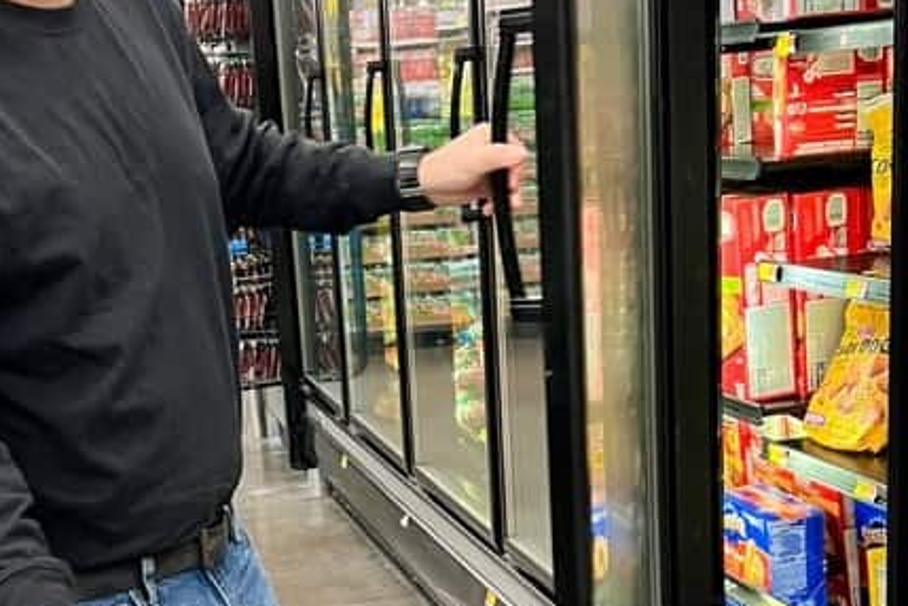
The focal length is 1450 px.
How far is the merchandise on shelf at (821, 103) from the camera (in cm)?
279.7
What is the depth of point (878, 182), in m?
2.646
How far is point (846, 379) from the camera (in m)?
2.777
